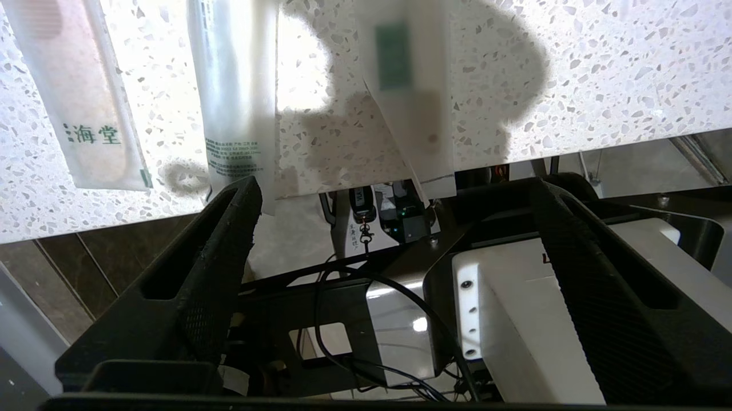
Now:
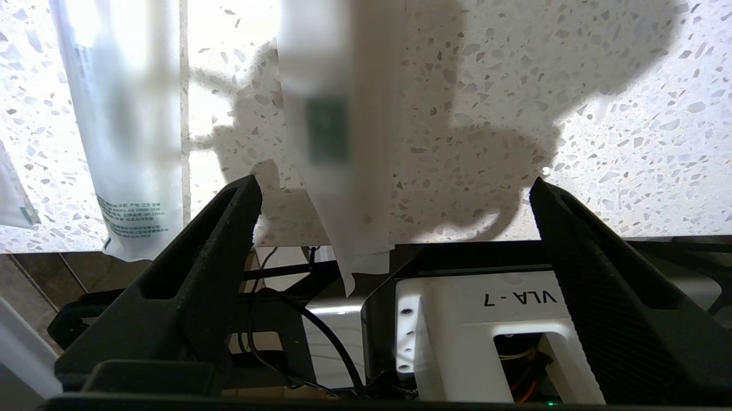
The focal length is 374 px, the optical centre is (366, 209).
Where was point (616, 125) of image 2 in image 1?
[640, 18]
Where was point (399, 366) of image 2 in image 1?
[466, 352]
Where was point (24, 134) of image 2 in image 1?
[148, 99]
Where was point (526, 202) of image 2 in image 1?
[571, 110]
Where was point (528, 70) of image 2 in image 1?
out of view
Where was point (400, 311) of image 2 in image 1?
[460, 285]
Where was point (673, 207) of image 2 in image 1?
[712, 96]
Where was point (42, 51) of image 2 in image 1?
[168, 21]
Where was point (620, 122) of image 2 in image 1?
[643, 15]
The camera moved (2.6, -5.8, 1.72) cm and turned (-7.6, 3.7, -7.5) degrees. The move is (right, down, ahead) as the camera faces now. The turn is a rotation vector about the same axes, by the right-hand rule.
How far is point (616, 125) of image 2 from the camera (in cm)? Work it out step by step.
In image 1: (640, 18)
Lens distortion: small
Corrected for the turn = (640, 18) rotated by (7.6, -3.7, 7.5) degrees = (648, 0)
Shift in y = 0 - 125 = -125 px
Pixels from centre = 0 - 209 = -209 px
Depth = (focal length × move down - pixels from centre × move ahead) / shift = (374 × (-5.8) - (-209) × 1.72) / (-125) = (-2169.2 - (-359.48)) / (-125) = -1809.72 / (-125) = 14.5 cm
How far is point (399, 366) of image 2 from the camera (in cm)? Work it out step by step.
In image 1: (466, 352)
Lens distortion: small
Corrected for the turn = (466, 352) rotated by (7.6, -3.7, 7.5) degrees = (422, 306)
Shift in y = 306 - 366 = -60 px
Pixels from centre = 306 - 209 = 97 px
Depth = (focal length × move down - pixels from centre × move ahead) / shift = (374 × (-5.8) - 97 × 1.72) / (-60) = (-2169.2 - 166.84) / (-60) = -2336.04 / (-60) = 38.9 cm
